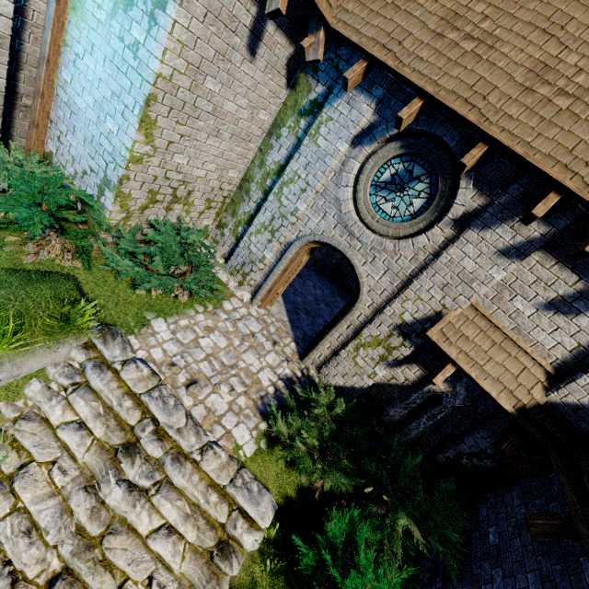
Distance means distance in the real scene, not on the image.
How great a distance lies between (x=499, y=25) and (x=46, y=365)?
378 inches

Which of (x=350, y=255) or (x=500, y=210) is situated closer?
(x=500, y=210)

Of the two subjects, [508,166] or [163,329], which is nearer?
[508,166]

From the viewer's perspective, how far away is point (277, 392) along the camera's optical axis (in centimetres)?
655

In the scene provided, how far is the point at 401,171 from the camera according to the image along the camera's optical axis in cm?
596

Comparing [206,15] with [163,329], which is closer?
[206,15]

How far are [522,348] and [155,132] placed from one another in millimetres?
7664

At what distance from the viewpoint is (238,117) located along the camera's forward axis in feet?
20.8

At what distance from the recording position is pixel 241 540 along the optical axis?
453 centimetres

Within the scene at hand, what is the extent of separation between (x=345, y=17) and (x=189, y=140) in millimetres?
3754

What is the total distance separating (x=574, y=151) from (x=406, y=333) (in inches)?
153

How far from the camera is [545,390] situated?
513 cm

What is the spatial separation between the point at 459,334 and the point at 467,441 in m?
2.22

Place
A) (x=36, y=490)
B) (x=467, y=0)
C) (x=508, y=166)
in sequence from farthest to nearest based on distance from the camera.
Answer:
(x=467, y=0) > (x=508, y=166) > (x=36, y=490)

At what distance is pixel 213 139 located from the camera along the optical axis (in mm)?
6289

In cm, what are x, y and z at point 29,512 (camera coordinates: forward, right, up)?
(411, -369, -303)

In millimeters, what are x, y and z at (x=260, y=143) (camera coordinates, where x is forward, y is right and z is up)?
(7293, -832, 3749)

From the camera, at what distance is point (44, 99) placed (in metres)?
6.09

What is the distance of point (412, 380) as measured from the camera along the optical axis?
6.39 m

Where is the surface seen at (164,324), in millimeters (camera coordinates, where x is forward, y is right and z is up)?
(6215, -2748, -631)

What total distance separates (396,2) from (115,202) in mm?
6527

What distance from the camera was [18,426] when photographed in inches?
176

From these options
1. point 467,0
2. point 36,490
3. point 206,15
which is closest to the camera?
point 36,490
